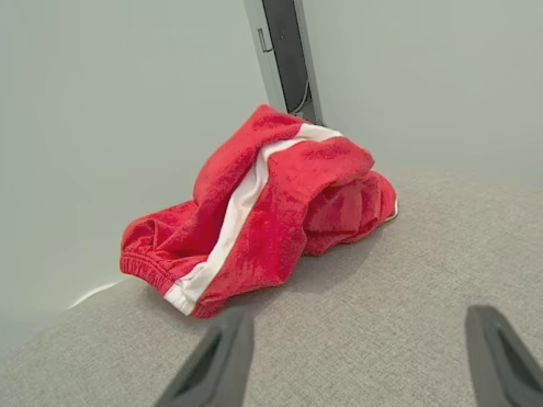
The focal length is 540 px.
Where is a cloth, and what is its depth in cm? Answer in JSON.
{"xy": [292, 198], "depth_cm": 34.7}
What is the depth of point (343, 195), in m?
0.389
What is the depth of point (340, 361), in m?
0.309
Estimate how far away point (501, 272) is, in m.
0.352
